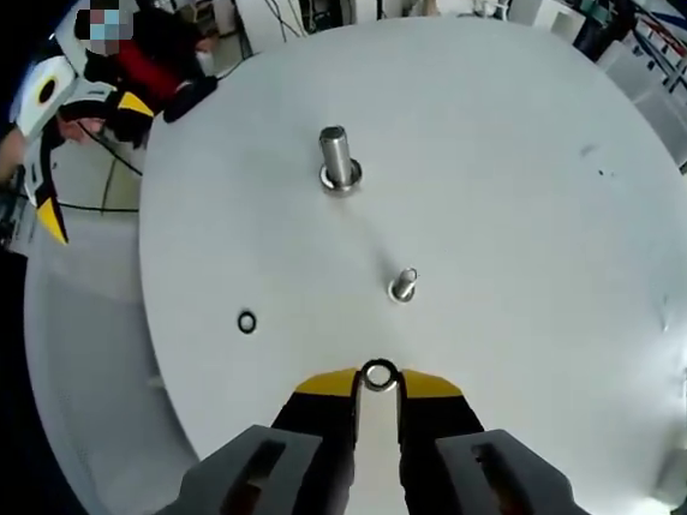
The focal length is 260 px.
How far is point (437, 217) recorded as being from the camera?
0.671ft

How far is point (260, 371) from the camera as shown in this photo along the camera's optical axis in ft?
0.607

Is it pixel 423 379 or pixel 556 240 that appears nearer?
pixel 423 379

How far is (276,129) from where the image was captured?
0.853 ft

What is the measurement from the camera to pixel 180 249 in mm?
230

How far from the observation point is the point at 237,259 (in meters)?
0.216

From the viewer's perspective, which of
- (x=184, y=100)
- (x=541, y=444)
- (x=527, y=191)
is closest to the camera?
(x=541, y=444)

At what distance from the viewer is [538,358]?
0.156 m

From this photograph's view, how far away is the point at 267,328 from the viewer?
0.195 meters

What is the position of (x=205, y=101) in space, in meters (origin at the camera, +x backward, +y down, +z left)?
(-0.311, -0.249, 0.229)

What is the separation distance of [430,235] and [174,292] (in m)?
0.250

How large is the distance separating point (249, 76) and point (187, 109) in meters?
0.113

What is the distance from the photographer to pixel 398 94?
258 mm

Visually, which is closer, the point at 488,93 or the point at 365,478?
the point at 365,478

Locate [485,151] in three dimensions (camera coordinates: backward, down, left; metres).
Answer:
(-0.220, -0.112, -0.146)

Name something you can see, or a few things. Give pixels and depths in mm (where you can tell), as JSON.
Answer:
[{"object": "thin short silver upright bolt", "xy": [402, 285]}, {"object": "thick silver upright bolt", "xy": [340, 159], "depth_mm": 177}, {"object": "small silver ring-shaped washer", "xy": [380, 372]}]

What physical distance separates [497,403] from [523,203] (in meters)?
0.186

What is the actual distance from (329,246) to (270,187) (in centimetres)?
8.7
